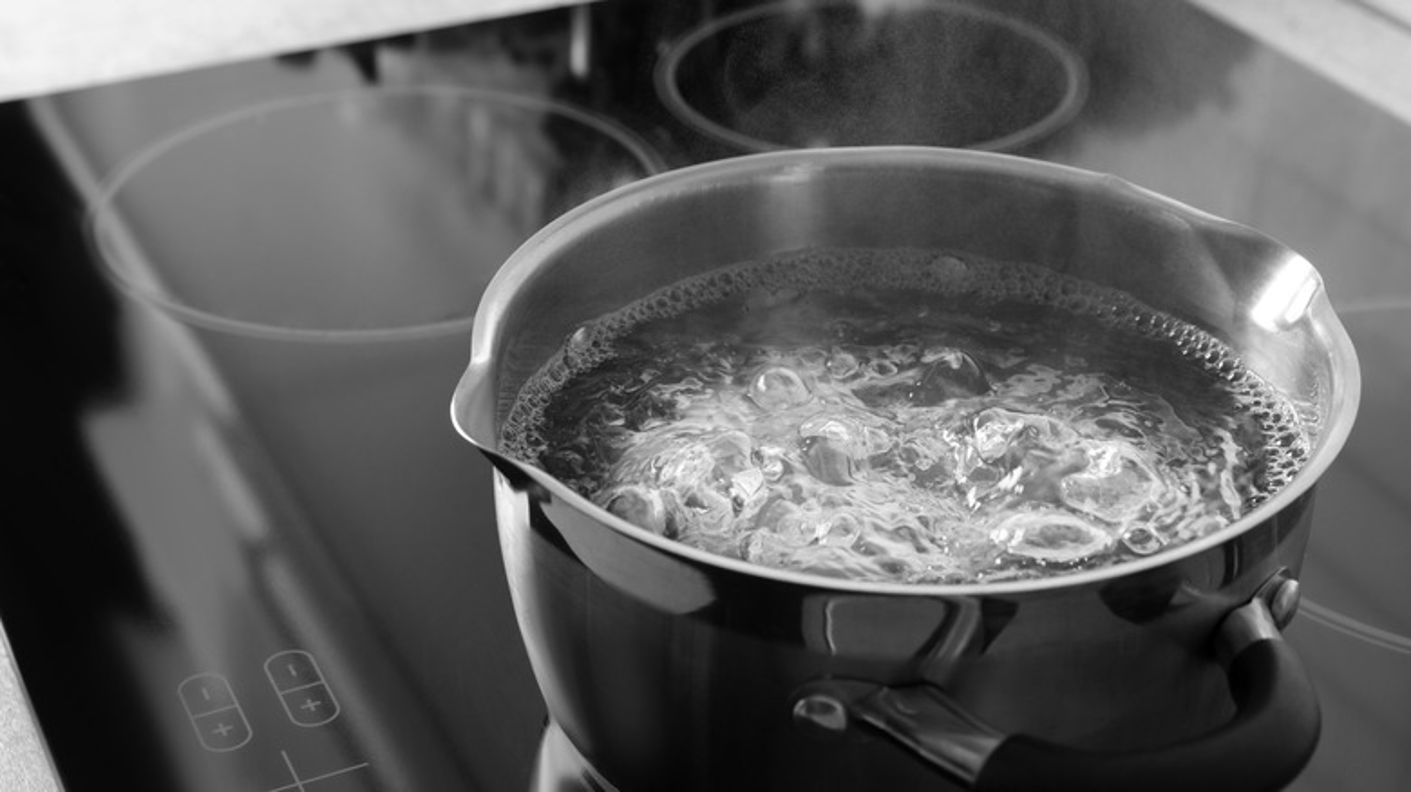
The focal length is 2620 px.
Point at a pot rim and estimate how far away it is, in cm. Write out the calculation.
Location: (885, 154)
Edge pixels: (480, 313), (1355, 393)
Apparent span = √((1355 - 480)² + (393 - 313)²) = 879 px
Physical span ≈ 18.3 cm
Distance from the camera = focal length · physical span / apparent span = 2620 · 18.3 / 879 = 54.5 cm
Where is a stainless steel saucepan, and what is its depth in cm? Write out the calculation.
Location: (909, 648)
Edge pixels: (460, 431), (1299, 554)
Apparent span = √((1299 - 460)² + (554 - 431)²) = 848 px
Physical span ≈ 15.8 cm
Distance from the camera = focal length · physical span / apparent span = 2620 · 15.8 / 848 = 48.8 cm
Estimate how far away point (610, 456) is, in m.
0.55
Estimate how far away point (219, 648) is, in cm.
58.1
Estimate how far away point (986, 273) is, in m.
0.61
